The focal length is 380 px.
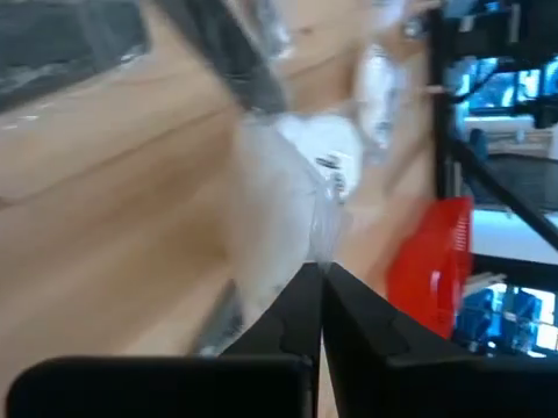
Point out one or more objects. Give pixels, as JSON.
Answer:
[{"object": "white packet", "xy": [283, 215]}]

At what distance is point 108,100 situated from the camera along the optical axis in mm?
148

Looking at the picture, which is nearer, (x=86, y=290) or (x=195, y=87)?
(x=86, y=290)

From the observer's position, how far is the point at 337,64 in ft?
0.971

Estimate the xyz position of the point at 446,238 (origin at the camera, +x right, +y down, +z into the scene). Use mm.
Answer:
(207, 37, 456)

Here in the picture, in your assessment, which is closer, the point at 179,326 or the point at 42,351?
the point at 42,351

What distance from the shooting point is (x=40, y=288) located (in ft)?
0.440

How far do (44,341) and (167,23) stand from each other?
138 millimetres

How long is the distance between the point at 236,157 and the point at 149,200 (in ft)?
0.199

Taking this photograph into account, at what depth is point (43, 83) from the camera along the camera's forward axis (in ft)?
0.422

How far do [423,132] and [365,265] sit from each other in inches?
9.30

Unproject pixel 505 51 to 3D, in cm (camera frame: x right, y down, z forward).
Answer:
(28.6, -19.9, 46.6)

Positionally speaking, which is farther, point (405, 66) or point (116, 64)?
point (405, 66)

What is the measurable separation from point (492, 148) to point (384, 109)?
3358 millimetres

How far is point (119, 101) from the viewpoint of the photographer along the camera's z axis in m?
0.152

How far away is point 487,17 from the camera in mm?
465

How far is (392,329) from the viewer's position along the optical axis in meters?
0.065

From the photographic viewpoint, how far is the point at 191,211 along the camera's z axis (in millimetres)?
188
